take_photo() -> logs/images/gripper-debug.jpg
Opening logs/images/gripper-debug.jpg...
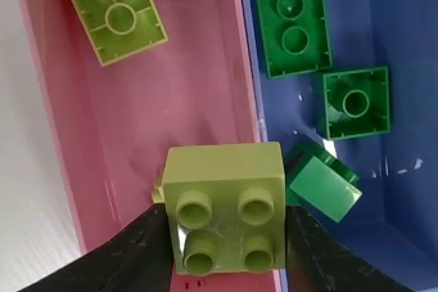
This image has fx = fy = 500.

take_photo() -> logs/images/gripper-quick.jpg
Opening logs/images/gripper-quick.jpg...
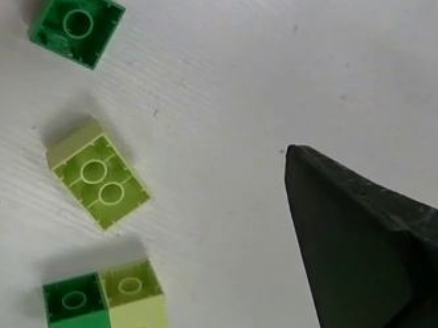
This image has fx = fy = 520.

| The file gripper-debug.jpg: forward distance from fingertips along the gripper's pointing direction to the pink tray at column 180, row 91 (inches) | 3.9 |
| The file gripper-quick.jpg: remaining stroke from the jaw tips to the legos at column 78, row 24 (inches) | 3.5 |
